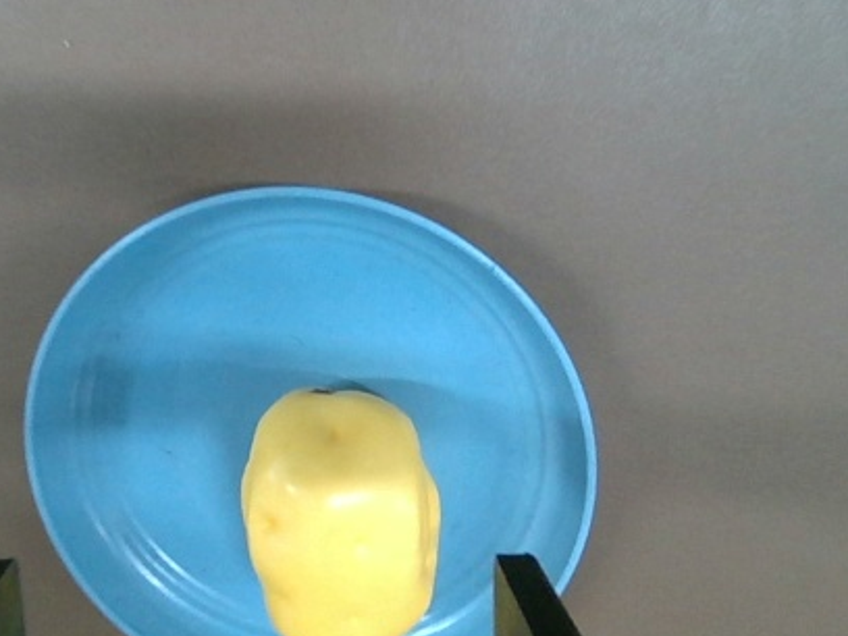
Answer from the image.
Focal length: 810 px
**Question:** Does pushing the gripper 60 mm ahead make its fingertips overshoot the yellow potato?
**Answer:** No.

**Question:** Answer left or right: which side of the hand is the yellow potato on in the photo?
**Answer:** Right.

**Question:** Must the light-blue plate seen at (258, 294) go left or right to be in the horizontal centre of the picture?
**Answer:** Right.

